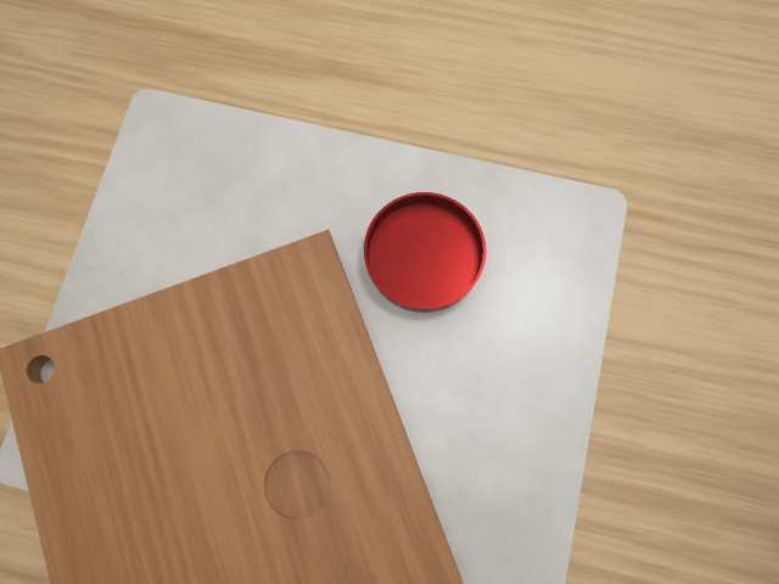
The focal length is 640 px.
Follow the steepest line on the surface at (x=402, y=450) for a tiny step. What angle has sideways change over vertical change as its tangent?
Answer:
Approximately 90 degrees.
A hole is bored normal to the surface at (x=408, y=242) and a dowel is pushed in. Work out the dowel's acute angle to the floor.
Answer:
Approximately 90 degrees.
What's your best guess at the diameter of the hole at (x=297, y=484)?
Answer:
Approximately 3 centimetres.
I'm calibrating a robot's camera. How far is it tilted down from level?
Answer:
Approximately 76 degrees.
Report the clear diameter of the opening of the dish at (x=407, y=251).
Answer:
Approximately 6 centimetres.
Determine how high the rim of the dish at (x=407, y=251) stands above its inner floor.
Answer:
Approximately 1 centimetre.
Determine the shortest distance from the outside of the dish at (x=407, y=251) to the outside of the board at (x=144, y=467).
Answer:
Approximately 1 centimetre.
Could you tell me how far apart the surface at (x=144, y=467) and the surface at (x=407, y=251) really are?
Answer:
Approximately 17 centimetres.
